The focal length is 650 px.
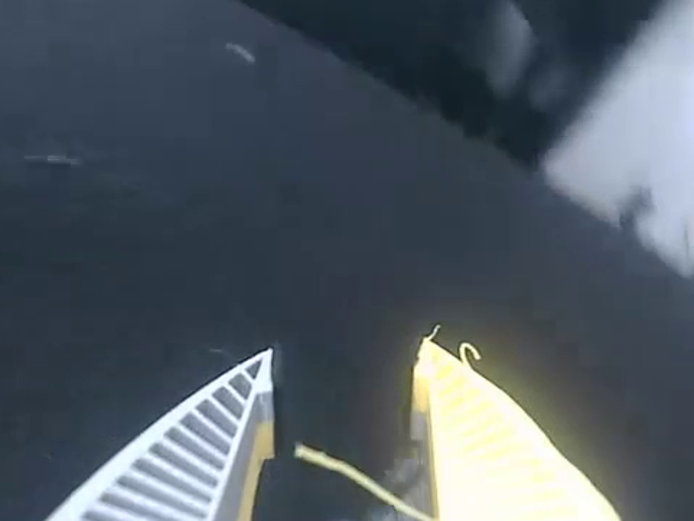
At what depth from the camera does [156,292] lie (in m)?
0.274

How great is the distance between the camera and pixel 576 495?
0.088 meters

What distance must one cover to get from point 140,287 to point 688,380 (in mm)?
332

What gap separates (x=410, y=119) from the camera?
1.502 feet

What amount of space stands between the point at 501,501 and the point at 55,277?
21.9cm

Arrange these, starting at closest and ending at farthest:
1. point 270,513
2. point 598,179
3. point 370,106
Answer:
point 270,513
point 370,106
point 598,179

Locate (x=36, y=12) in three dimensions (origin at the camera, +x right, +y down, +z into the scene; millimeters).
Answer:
(-167, -133, 357)

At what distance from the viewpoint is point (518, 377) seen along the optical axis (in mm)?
340

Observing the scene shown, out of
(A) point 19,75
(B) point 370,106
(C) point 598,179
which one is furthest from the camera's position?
(C) point 598,179

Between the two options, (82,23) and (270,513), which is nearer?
(270,513)

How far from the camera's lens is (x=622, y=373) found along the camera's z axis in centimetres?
38.1

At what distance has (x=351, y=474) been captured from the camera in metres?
0.262

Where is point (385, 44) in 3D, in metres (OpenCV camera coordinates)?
(0.046, -0.257, 0.784)

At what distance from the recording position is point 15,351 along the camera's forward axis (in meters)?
0.235

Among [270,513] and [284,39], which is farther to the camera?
[284,39]

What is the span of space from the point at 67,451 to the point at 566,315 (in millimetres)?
284

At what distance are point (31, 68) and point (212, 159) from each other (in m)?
0.097

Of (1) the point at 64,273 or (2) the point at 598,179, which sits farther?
(2) the point at 598,179

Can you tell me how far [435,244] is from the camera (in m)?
0.378

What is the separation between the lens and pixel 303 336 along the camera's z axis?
29.3cm

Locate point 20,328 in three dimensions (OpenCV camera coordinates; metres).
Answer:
(-0.119, 0.025, 0.241)

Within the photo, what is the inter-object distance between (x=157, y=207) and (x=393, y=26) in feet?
1.780

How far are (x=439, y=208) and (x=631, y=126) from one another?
168.0cm
